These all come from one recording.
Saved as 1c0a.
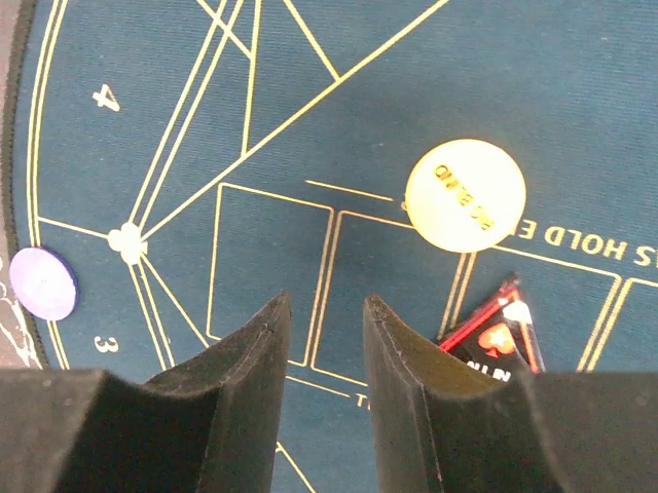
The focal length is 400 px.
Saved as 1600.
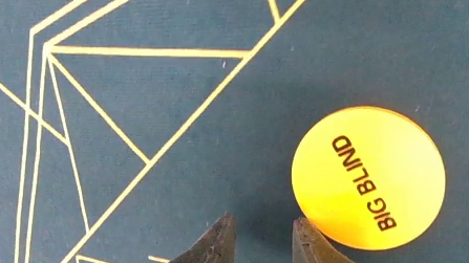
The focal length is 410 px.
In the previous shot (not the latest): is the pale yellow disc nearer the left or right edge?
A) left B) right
B
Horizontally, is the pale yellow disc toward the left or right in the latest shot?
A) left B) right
B
